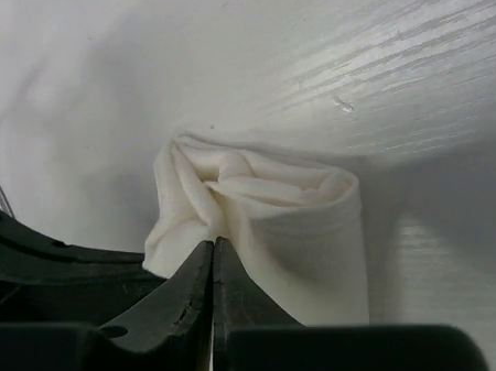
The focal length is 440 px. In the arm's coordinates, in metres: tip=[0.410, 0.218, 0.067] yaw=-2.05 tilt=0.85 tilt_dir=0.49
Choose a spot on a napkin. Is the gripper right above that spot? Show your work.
Napkin: at (289, 224)
Going straight down, the gripper lands at: (236, 237)
Error right in the picture ≈ 0.021 m
Error up in the picture ≈ 0.012 m
Picture right, in the arm's axes = (cos(yaw), sin(yaw)) = (cos(-2.05), sin(-2.05)) = (-0.461, -0.887)
Picture up, in the arm's axes = (-sin(yaw), cos(yaw)) = (0.887, -0.461)
Move = error right × picture right + error up × picture up = 0.021 × (-0.461, -0.887) + 0.012 × (0.887, -0.461) = (0.001, -0.024) m
Target = tip + move = (0.410, 0.218) + (0.001, -0.024) = (0.411, 0.194) m
Length of the move = √(0.001² + (-0.024)²) = 0.024 m
Lined up (within 0.02 m)? 0.024 ≥ 0.02, so no
